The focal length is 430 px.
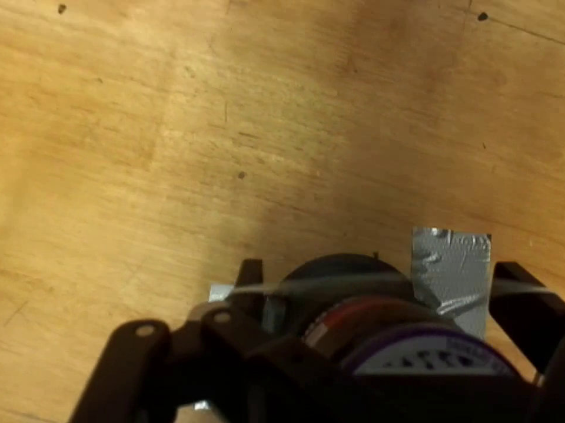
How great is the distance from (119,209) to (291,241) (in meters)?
0.10

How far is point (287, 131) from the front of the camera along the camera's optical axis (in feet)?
0.84

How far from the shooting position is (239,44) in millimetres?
258

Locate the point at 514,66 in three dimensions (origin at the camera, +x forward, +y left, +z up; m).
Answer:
(0.263, -0.144, 0.090)

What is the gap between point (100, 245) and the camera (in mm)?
245

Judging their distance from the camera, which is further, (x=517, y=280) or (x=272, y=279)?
(x=272, y=279)

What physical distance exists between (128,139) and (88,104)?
1.19 inches

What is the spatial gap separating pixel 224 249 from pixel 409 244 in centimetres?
10.9

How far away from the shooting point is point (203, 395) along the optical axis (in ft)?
0.38

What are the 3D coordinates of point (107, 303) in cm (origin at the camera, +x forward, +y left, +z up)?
(24.2, 9.7, -5.1)

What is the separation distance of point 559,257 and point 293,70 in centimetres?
19.8

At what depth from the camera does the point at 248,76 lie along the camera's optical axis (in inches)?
10.13

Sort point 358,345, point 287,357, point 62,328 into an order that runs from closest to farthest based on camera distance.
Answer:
1. point 287,357
2. point 358,345
3. point 62,328

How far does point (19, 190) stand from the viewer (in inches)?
9.66

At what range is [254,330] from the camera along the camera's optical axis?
0.11 metres

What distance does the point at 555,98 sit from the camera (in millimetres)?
263
